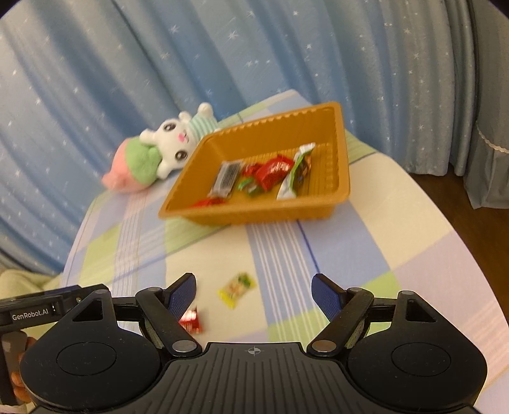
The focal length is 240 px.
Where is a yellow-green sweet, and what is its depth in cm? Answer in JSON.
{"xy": [237, 288], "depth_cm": 28.6}
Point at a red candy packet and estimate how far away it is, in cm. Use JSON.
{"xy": [191, 322], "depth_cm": 27.1}
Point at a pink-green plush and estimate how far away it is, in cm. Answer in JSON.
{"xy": [134, 166], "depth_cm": 49.3}
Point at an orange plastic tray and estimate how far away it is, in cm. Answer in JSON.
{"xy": [337, 191], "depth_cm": 23.2}
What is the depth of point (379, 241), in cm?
24.8
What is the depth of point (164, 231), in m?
0.428
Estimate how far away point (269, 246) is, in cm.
31.2
